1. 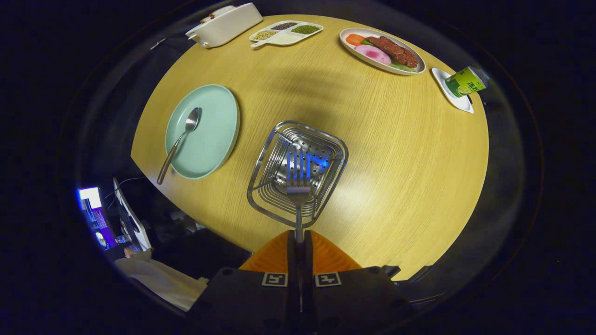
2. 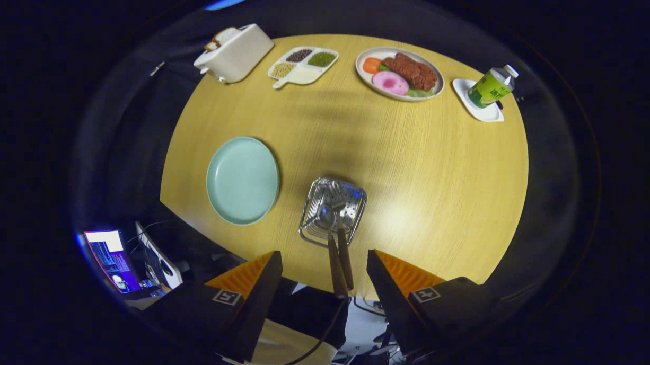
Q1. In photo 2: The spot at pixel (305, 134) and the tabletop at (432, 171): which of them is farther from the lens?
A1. Farther: the spot at pixel (305, 134)

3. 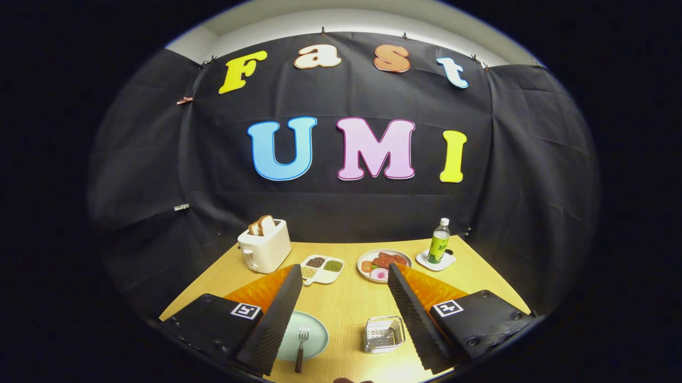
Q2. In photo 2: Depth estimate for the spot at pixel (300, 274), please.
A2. Approximately 30.9cm.

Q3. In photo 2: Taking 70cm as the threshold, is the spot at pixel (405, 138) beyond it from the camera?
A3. No.

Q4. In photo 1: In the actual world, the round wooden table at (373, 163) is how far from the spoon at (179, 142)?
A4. 38.8cm or so.

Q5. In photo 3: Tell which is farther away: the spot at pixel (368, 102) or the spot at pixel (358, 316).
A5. The spot at pixel (368, 102) is further away.

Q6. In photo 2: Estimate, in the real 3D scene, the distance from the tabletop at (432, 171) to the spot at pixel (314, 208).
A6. Just about 23.1cm.

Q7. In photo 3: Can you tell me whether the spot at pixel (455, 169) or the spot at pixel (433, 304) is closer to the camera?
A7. The spot at pixel (433, 304) is closer to the camera.

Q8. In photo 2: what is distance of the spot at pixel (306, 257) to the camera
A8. About 30.9cm from the camera.

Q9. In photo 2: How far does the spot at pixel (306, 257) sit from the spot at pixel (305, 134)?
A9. Just about 28.1cm.

